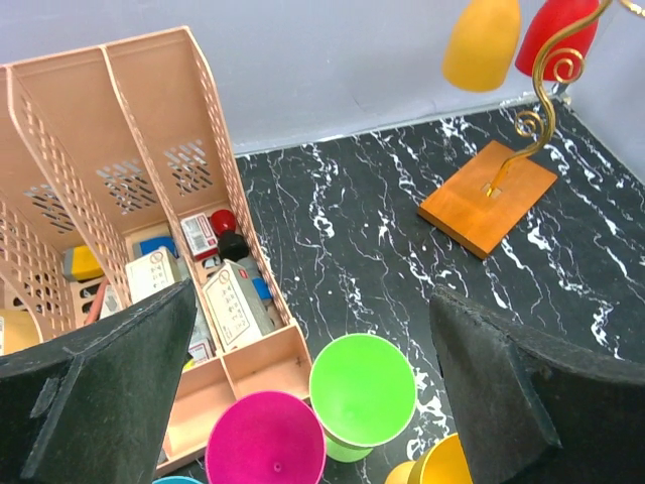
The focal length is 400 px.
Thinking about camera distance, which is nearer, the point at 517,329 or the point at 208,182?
the point at 517,329

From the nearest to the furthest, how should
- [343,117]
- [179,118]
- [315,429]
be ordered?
[315,429] < [179,118] < [343,117]

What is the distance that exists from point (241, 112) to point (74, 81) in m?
0.295

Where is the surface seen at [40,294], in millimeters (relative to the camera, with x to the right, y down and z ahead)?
(-304, 56, 433)

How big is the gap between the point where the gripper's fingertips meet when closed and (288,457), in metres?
0.275

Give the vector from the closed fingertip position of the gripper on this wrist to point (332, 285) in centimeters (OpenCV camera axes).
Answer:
(2.5, 3.7, 38.6)

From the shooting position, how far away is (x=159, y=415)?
116 millimetres

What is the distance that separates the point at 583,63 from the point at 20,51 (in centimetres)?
70.8

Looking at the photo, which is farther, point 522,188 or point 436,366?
point 522,188

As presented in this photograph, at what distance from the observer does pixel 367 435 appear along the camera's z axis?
31.7 centimetres

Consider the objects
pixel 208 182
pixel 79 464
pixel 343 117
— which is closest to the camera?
pixel 79 464

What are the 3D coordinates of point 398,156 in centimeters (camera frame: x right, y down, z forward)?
(14.3, -15.0, 67.7)

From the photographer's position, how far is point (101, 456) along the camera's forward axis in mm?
86

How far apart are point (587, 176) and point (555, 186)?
65 mm

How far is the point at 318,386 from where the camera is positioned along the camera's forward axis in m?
0.320

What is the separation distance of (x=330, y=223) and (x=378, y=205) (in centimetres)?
8.4

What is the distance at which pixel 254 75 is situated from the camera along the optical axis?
60.2cm

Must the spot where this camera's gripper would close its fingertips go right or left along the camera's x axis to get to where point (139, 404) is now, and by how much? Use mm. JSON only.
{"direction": "left", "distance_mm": 45}

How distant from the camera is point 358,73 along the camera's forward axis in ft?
2.126

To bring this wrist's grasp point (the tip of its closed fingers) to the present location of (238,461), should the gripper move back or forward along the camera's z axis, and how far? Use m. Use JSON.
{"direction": "forward", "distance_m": 0.171}

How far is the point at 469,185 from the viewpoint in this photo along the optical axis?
2.016 ft

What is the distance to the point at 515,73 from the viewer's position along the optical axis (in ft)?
2.445

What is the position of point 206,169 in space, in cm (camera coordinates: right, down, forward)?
(-14.7, -10.1, 53.3)

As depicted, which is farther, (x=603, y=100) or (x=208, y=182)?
(x=603, y=100)

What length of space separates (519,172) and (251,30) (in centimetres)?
46.4

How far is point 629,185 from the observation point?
64.6cm

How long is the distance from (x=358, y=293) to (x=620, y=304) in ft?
1.157
